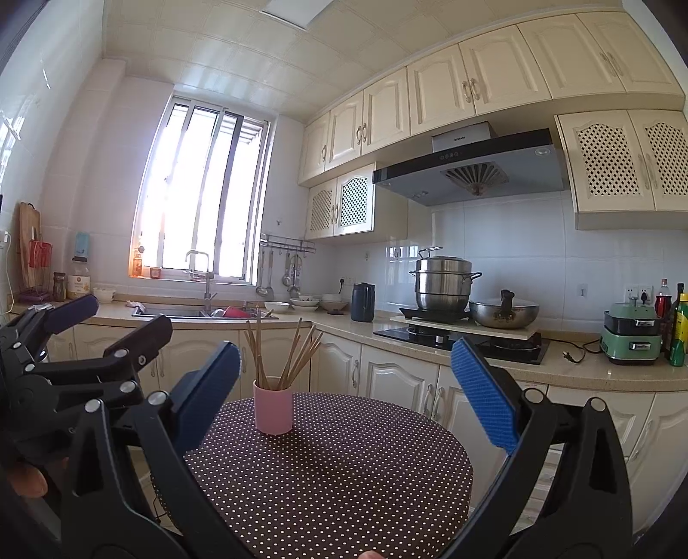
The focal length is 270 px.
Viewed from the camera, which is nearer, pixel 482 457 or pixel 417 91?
pixel 482 457

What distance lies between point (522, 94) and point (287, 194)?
5.650 ft

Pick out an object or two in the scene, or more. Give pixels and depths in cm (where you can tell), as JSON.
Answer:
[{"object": "table", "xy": [336, 473], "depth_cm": 34.9}, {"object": "cup", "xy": [272, 410], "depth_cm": 45.1}, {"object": "chopsticks", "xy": [287, 371]}]

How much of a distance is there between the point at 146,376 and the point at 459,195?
1.822m

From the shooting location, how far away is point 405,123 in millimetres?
1224

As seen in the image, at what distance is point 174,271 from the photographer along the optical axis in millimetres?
1491

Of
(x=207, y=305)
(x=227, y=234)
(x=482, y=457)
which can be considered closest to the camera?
(x=482, y=457)

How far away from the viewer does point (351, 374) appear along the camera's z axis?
118.2 cm

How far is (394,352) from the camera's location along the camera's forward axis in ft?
3.288

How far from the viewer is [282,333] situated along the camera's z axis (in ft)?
4.363

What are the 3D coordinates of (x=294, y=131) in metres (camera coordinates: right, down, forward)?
(-0.425, -1.123, 2.000)

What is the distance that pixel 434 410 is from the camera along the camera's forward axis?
2.720 feet

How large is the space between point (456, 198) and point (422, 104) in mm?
565

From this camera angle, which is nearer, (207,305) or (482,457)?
(482,457)

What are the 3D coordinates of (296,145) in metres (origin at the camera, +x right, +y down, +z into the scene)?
(-0.408, -0.989, 2.014)

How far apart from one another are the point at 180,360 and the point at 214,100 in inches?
72.65

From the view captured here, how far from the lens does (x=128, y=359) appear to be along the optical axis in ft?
0.279

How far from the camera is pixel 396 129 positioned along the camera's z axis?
1272 mm
